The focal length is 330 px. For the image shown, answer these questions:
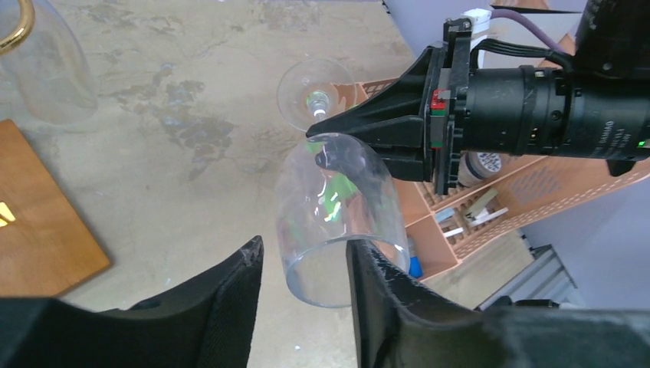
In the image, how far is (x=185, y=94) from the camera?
1.675 ft

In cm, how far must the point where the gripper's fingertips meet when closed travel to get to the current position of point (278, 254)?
33.8

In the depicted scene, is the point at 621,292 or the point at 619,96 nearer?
the point at 619,96

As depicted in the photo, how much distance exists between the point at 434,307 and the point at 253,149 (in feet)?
1.56

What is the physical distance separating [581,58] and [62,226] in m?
0.49

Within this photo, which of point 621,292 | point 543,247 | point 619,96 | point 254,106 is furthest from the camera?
point 543,247

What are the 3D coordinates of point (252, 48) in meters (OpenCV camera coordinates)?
(-0.141, -0.253, 0.600)

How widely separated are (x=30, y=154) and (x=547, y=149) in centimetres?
51.5

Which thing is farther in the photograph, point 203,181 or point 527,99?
point 203,181

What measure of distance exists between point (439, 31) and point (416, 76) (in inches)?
25.37

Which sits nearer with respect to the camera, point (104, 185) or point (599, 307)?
point (104, 185)

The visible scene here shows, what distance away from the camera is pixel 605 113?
0.18 meters

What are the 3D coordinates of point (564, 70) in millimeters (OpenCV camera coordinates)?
(141, -70, 196)

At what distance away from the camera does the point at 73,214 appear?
373 millimetres

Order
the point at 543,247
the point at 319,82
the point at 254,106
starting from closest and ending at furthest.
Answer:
the point at 319,82 → the point at 254,106 → the point at 543,247

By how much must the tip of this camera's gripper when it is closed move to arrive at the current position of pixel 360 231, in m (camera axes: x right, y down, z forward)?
(0.022, -0.004, 0.010)

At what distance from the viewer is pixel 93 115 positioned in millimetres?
444

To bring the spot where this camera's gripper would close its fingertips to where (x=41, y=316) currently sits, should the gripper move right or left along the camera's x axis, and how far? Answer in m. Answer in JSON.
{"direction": "left", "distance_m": 0.025}

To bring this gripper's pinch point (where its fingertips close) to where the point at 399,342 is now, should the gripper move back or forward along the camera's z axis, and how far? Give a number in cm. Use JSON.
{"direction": "back", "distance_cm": 8.4}

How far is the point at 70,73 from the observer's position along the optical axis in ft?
1.49

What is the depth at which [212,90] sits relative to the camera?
0.53 meters

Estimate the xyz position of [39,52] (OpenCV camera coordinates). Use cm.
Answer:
(-39.9, -18.5, 44.8)

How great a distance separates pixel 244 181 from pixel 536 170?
51.6 centimetres

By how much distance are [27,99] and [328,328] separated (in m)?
0.50

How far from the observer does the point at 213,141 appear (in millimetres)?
499

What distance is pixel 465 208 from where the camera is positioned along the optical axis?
62.9 centimetres

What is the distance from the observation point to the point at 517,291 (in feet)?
2.04
